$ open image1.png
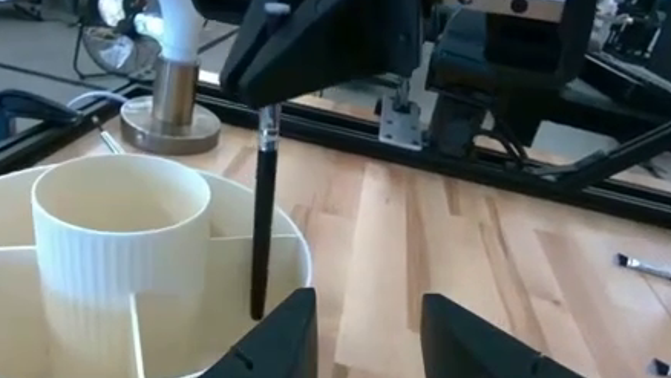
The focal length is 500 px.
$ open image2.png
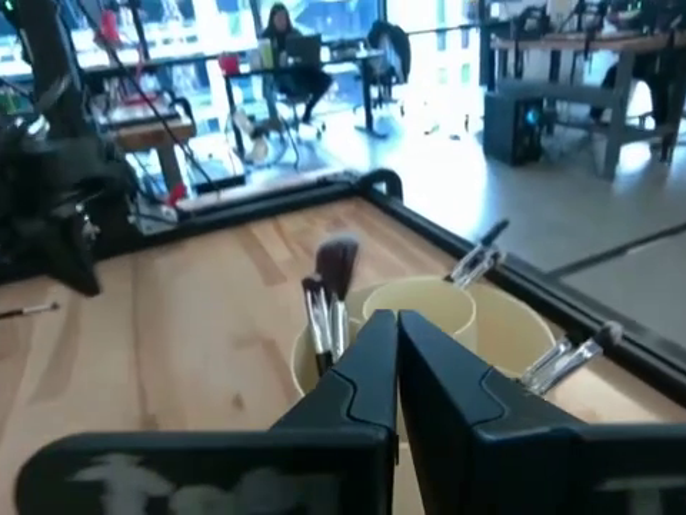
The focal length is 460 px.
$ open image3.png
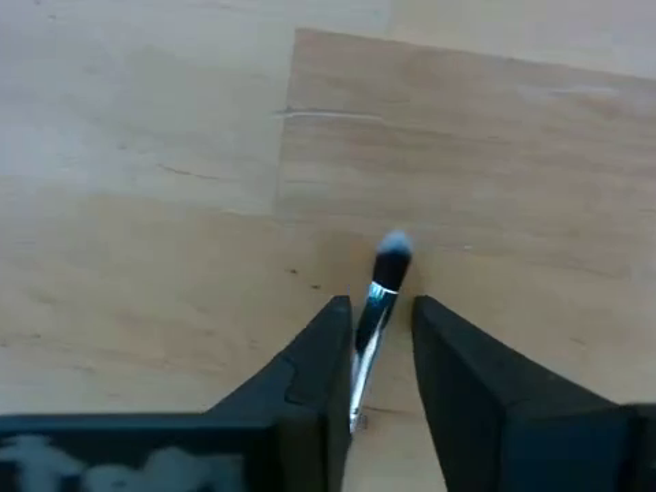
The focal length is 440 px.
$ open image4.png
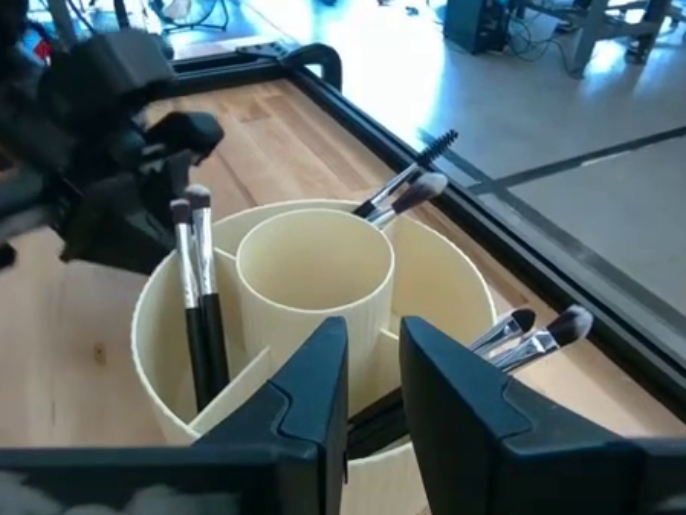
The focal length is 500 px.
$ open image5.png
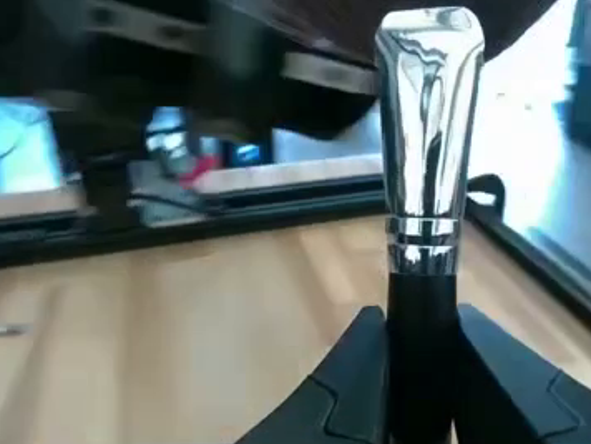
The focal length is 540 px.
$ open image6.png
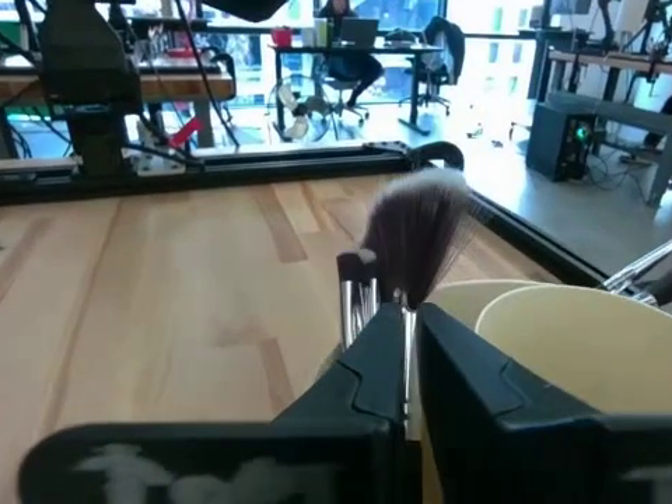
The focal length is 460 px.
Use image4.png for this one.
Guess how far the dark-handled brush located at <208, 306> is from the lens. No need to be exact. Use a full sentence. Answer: The dark-handled brush located at <208, 306> is at a depth of 224 millimetres.
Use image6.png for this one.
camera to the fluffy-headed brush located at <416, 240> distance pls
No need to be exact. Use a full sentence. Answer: The distance between the lens and the fluffy-headed brush located at <416, 240> is 128 millimetres.
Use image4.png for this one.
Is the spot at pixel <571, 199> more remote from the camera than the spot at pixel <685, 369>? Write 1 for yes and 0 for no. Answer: 1
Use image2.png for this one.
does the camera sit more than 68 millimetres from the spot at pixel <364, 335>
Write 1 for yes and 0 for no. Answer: 1
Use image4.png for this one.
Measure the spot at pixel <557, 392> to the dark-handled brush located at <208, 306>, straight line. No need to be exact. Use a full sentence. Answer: The actual distance between the spot at pixel <557, 392> and the dark-handled brush located at <208, 306> is close to 202 millimetres.
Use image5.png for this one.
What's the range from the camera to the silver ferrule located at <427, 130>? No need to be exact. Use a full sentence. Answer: In camera coordinates, the silver ferrule located at <427, 130> has a depth of 84 millimetres.
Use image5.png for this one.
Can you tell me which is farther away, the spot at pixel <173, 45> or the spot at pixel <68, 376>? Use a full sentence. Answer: Seen from the camera, of the spot at pixel <173, 45> and the spot at pixel <68, 376> the further one is the spot at pixel <68, 376>.
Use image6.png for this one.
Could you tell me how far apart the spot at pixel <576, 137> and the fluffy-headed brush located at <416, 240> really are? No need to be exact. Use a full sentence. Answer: As the crow flies, the spot at pixel <576, 137> to the fluffy-headed brush located at <416, 240> is 3400 millimetres.
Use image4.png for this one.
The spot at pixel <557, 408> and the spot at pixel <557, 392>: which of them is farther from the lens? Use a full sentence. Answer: Of the spot at pixel <557, 408> and the spot at pixel <557, 392>, the one farther from the camera is the spot at pixel <557, 392>.
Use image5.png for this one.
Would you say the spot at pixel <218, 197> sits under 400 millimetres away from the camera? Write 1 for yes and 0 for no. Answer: 0
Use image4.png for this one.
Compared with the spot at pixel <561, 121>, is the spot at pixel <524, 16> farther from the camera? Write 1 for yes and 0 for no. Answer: 1
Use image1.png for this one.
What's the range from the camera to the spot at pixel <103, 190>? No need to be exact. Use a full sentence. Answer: Seen from the camera, the spot at pixel <103, 190> lies at a depth of 198 millimetres.
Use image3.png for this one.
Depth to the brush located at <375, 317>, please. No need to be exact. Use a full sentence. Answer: From where the picture was taken, the brush located at <375, 317> is about 107 millimetres away.
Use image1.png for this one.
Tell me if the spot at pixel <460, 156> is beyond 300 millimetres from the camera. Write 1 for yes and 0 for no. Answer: 1
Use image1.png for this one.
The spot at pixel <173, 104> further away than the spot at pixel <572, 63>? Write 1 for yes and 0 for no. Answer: 1
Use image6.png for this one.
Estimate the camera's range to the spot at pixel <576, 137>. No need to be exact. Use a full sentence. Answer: The distance between the lens and the spot at pixel <576, 137> is 3002 millimetres.
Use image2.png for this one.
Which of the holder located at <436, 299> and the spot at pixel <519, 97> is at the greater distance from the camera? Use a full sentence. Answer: Seen from the camera, of the holder located at <436, 299> and the spot at pixel <519, 97> the further one is the spot at pixel <519, 97>.
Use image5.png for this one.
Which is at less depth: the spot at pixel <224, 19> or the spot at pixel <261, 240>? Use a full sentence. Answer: Between the spot at pixel <261, 240> and the spot at pixel <224, 19>, the nearer to the camera turns out to be the spot at pixel <224, 19>.
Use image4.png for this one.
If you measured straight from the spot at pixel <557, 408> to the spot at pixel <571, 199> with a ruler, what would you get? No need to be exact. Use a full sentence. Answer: The Euclidean distance from the spot at pixel <557, 408> to the spot at pixel <571, 199> measures 2110 millimetres.
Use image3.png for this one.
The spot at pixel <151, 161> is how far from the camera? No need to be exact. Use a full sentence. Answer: Looking through the camera, the spot at pixel <151, 161> is about 109 millimetres away.
